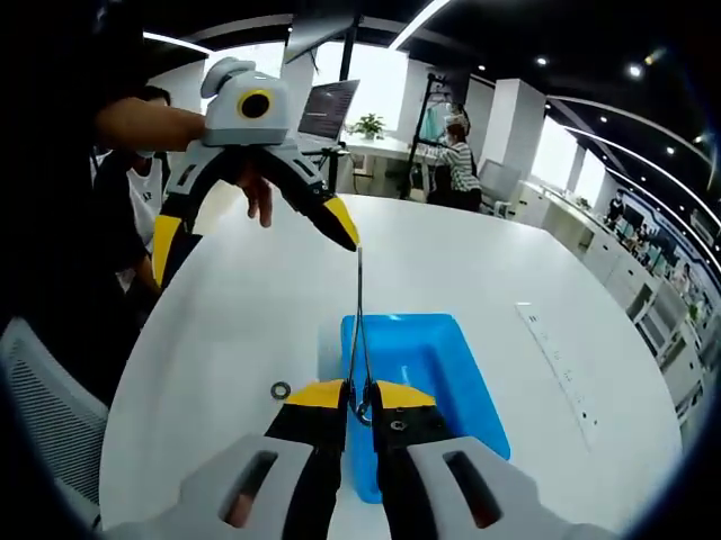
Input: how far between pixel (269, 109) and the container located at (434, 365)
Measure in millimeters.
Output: around 298 millimeters
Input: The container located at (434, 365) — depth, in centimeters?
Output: around 24.5 centimeters
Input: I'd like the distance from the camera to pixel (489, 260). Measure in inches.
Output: around 18.7 inches
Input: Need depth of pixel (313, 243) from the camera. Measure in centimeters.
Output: around 42.0 centimeters
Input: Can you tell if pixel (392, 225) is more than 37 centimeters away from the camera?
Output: yes
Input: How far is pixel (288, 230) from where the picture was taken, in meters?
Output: around 0.449 meters
